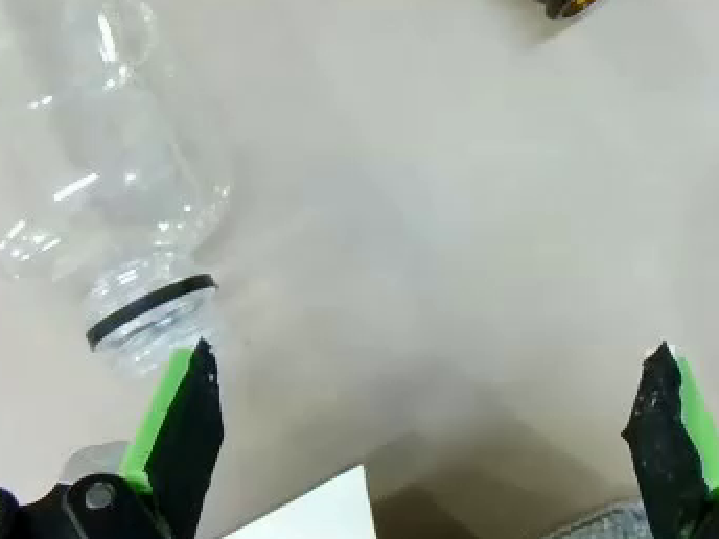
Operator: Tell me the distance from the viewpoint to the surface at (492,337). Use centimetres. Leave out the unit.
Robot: 23.8
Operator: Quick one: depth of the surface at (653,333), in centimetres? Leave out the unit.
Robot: 22.9
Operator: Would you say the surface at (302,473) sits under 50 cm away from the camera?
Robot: Yes
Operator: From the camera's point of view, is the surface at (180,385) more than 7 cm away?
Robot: Yes
